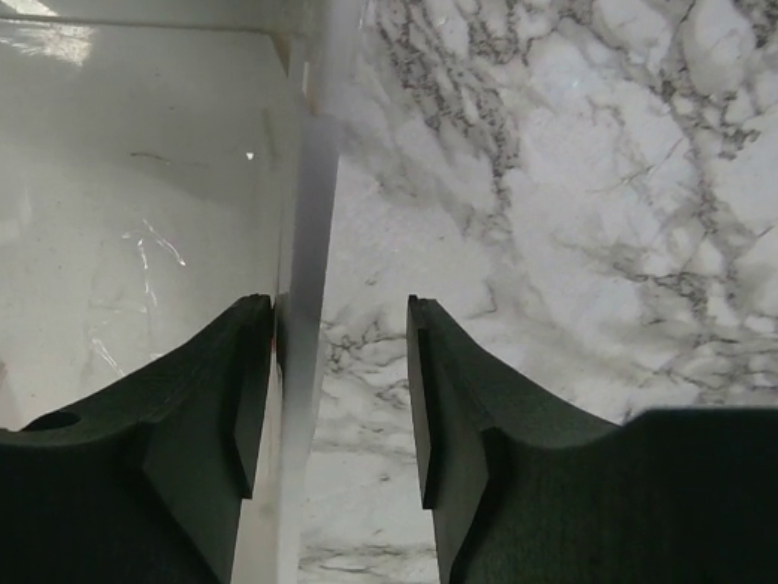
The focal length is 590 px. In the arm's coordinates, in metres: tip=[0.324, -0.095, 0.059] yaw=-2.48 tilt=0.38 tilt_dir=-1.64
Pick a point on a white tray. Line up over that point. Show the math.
White tray: pixel (108, 241)
Spot straight below the gripper: (307, 219)
Offset right in the image ~ -0.059 m
Offset up in the image ~ 0.000 m
Image right, in the arm's axes = (cos(yaw), sin(yaw)) = (cos(-2.48), sin(-2.48)) = (-0.789, -0.614)
Image up, in the arm's axes = (-sin(yaw), cos(yaw)) = (0.614, -0.789)
Move = offset right * image right + offset up * image up = -0.059 * (-0.789, -0.614) + 0.000 * (0.614, -0.789) = (0.047, 0.036) m
Goal = tip + move = (0.324, -0.095) + (0.047, 0.036) = (0.371, -0.059) m
Distance to move = sqrt(0.047**2 + 0.036**2) = 0.059 m
Lined up to begin with (within 0.02 m)? 0.059 >= 0.02, so no
